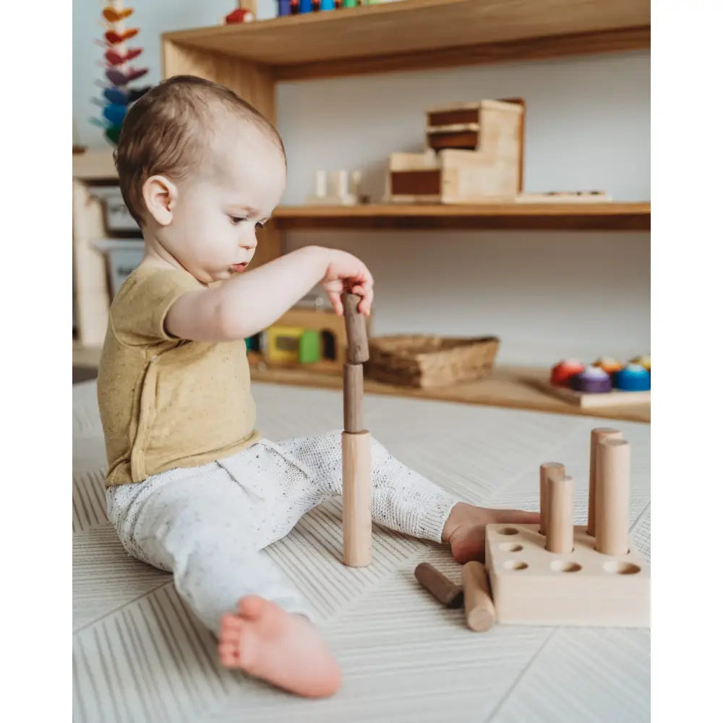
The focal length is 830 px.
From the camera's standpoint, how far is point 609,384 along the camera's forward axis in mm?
1546

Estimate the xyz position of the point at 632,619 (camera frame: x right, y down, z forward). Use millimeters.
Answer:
(231, 220, 705)

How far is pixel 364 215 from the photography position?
173cm

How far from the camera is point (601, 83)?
1.75m

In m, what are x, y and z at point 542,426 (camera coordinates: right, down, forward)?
(0.31, 0.11, 1.43)

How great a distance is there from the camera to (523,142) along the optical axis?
1.82 metres

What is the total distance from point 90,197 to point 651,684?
199cm

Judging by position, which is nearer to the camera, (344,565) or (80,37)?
(344,565)

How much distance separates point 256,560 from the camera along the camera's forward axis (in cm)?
69

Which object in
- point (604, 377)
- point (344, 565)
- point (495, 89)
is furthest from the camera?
point (495, 89)

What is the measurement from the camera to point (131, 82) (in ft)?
7.15

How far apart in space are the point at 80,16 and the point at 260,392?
4.63ft

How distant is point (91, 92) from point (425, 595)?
6.97 feet

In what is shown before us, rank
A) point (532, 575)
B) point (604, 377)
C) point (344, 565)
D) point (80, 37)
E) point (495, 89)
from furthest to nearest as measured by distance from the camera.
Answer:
1. point (80, 37)
2. point (495, 89)
3. point (604, 377)
4. point (344, 565)
5. point (532, 575)

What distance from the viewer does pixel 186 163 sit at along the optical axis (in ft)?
2.56

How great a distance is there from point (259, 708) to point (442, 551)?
0.33 m

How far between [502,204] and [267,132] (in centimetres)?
84

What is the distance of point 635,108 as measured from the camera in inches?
67.9

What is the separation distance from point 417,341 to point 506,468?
2.34 feet

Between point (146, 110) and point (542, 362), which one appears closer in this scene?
point (146, 110)

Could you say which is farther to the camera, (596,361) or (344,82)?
(344,82)

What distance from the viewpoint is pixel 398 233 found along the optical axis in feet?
6.70

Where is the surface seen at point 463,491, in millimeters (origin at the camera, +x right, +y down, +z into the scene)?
(132, 169, 1074)
